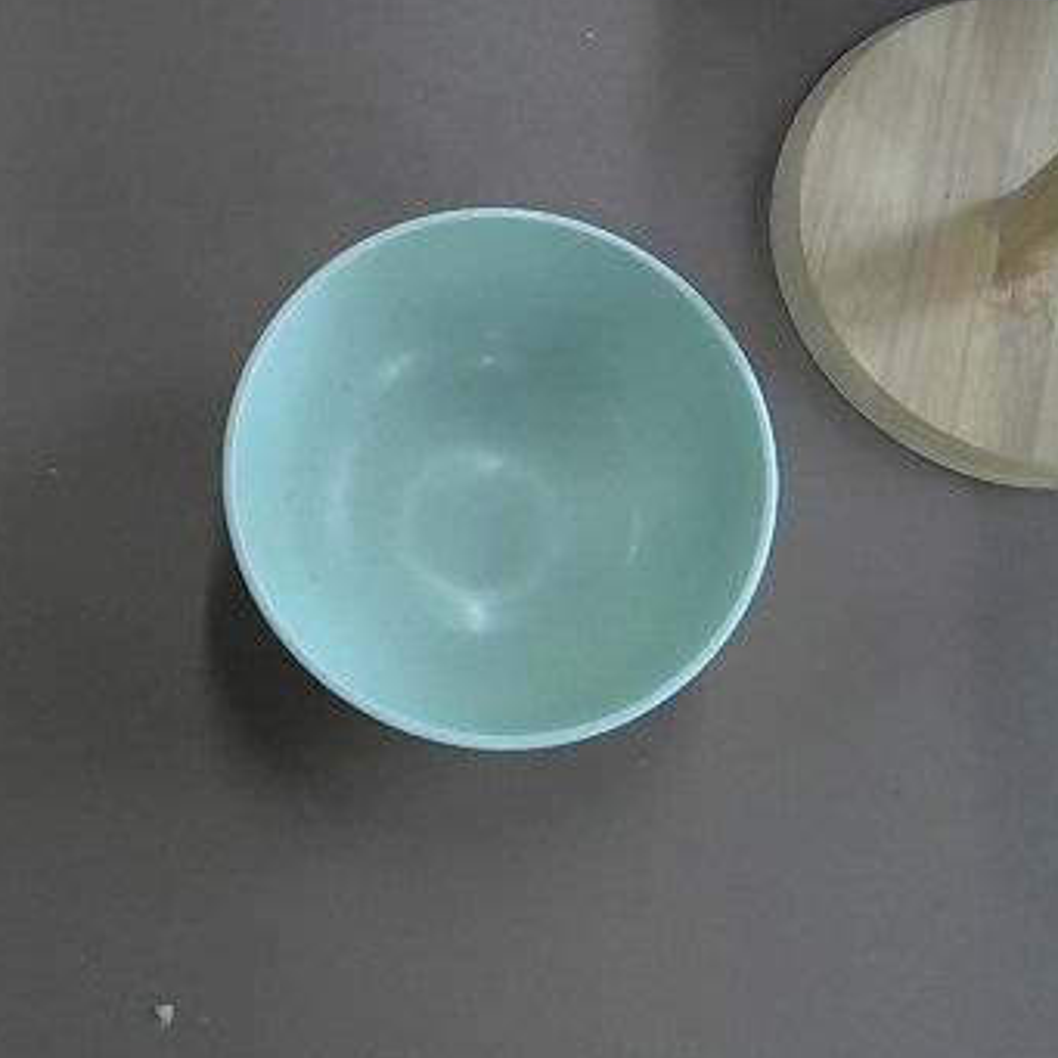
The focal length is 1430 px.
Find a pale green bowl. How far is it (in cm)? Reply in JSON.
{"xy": [507, 470], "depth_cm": 39.3}
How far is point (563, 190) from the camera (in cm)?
42.7
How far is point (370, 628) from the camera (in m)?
0.368
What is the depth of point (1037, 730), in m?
0.392
